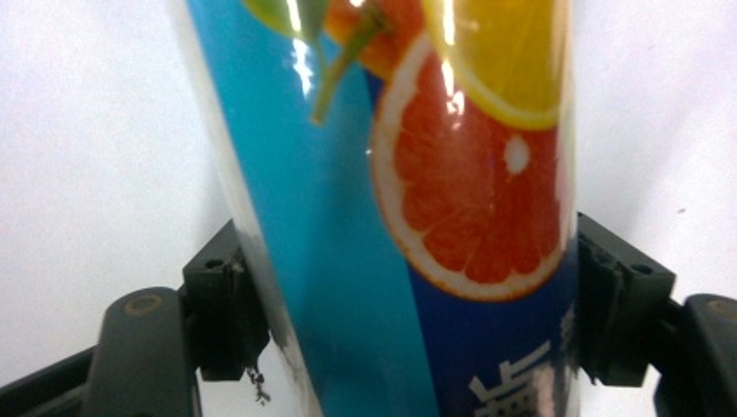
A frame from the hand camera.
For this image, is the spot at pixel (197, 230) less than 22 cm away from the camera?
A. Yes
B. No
A. Yes
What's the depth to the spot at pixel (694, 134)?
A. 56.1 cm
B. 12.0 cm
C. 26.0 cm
B. 12.0 cm
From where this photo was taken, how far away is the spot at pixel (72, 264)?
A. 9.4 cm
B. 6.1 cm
A. 9.4 cm
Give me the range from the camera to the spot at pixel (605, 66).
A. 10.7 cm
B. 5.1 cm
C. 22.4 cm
A. 10.7 cm
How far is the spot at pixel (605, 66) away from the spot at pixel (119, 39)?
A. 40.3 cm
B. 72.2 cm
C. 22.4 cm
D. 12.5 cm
D. 12.5 cm
